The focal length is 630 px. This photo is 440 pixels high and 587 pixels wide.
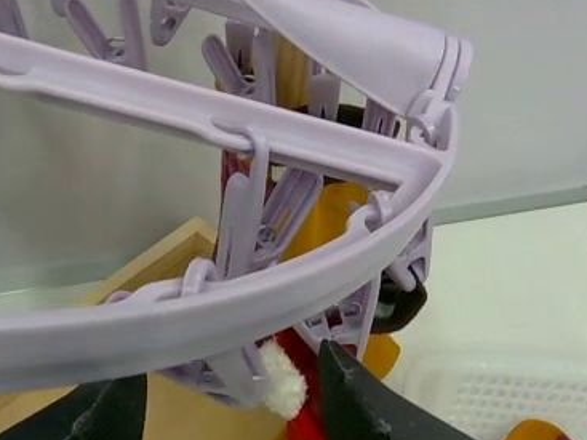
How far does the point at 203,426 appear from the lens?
525 mm

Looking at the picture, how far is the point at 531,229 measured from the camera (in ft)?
2.413

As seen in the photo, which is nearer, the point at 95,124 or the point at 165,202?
the point at 95,124

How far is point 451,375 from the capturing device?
0.484 metres

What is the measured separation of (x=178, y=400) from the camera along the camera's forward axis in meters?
0.539

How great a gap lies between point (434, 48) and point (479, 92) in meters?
0.439

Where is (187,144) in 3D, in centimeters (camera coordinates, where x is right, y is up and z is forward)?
(-9.8, 6.9, 57.7)

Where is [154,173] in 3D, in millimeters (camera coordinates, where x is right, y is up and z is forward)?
(-132, 44, 589)

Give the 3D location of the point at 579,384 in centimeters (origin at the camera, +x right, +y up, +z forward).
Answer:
(22.0, -12.8, 49.2)

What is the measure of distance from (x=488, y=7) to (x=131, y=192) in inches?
14.16

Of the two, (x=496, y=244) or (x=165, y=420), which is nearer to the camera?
(x=165, y=420)

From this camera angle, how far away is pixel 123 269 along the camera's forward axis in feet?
1.889

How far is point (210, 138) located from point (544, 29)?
1.736 ft

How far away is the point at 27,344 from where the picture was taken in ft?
0.301

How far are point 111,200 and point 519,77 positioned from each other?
413 mm

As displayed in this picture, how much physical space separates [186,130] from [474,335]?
20.70 inches

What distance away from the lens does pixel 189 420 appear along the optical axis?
1.730ft

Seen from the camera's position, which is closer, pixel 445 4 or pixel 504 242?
pixel 445 4

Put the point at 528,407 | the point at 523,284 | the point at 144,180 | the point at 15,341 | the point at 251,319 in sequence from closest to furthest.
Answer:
the point at 15,341 → the point at 251,319 → the point at 528,407 → the point at 144,180 → the point at 523,284

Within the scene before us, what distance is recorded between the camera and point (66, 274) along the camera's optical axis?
0.633 m

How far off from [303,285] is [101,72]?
8.4cm

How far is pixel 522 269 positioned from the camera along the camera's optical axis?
2.271 ft

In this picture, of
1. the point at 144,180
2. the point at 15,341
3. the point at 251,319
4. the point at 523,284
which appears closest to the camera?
the point at 15,341
